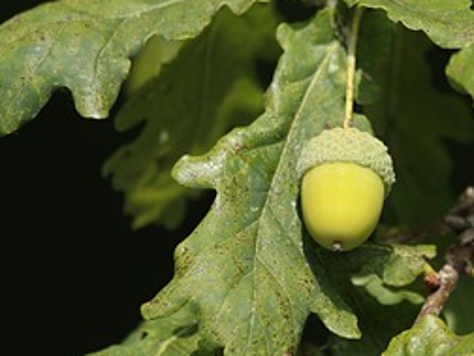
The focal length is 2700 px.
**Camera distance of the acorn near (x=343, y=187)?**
~0.537 m.

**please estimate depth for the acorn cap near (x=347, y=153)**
~0.546 m.

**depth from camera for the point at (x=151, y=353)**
~0.570 m.

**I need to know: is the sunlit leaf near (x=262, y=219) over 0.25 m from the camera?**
Yep.

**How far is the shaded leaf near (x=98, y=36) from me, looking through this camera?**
~0.563 m.

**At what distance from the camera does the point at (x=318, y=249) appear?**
~0.556 m.

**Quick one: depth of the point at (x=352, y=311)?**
~0.564 m.

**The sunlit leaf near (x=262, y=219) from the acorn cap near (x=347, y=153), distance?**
~0.023 m.

